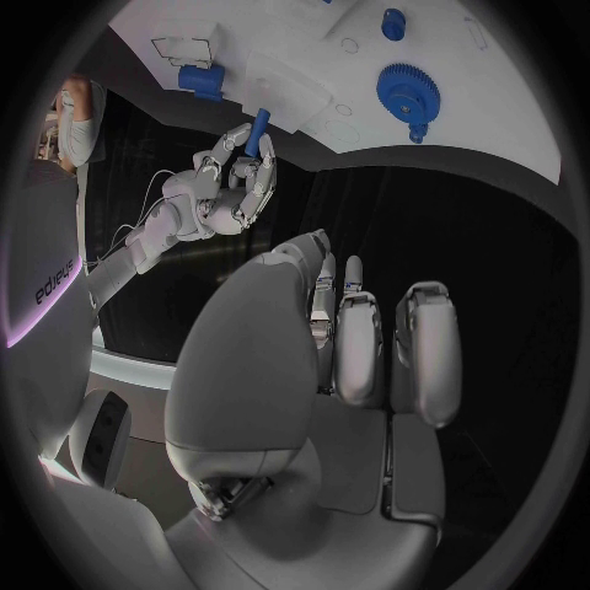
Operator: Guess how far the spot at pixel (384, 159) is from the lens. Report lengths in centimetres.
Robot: 25.1
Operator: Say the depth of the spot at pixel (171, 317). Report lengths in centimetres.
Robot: 108.1
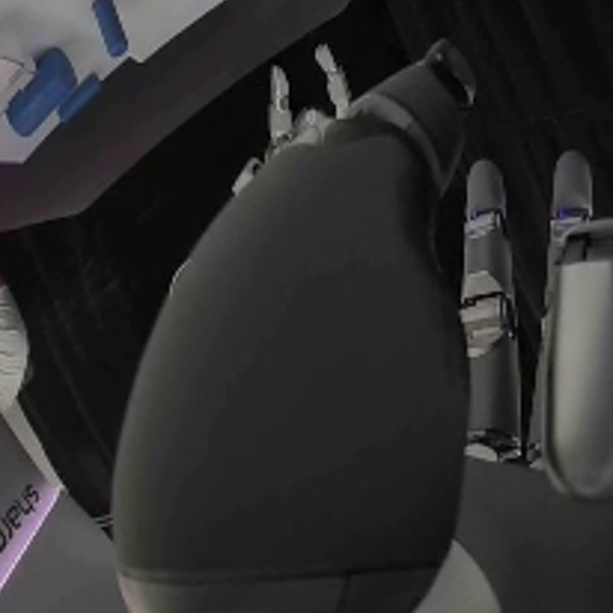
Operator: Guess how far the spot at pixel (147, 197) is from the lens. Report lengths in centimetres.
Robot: 111.8
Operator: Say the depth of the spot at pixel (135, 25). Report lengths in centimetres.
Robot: 31.8
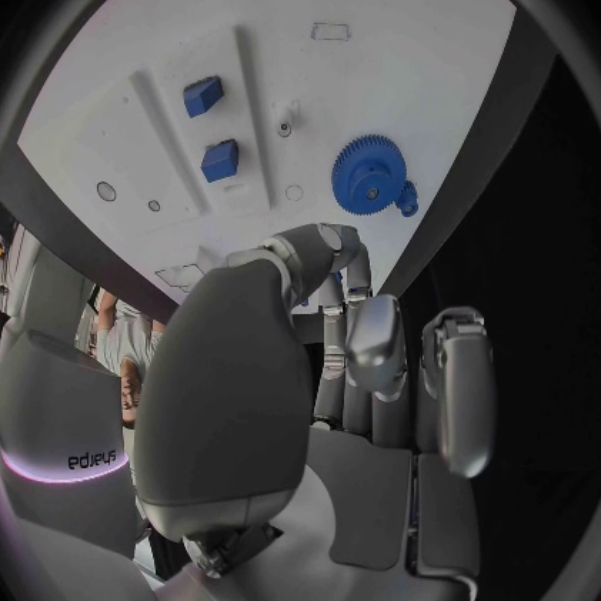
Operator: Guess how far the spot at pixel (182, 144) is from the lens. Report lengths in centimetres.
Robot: 11.3
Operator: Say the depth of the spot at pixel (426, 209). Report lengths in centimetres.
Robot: 16.9
